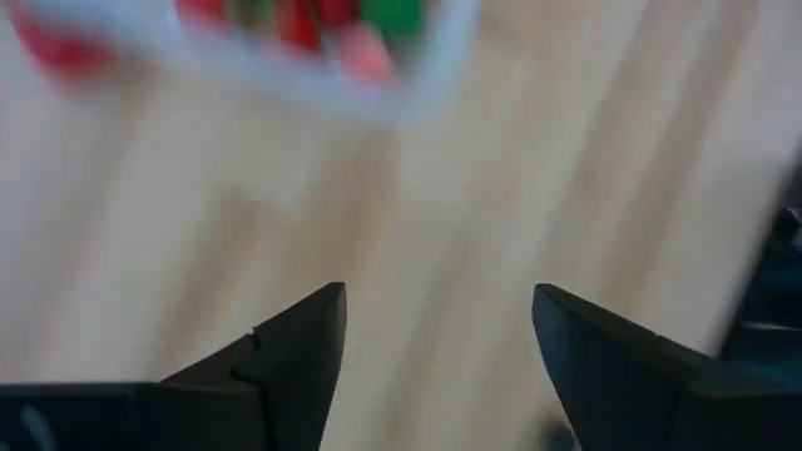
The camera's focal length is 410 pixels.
From the wrist cam's viewpoint, getting the tool on the red cherry at x=70, y=57 means going up.
The horizontal offset in the image from the tool tip to the red cherry at x=70, y=57 is 171 mm left.
Measured along the approach axis, the fingertips are short of the red cherry at x=70, y=57 by 113 mm.
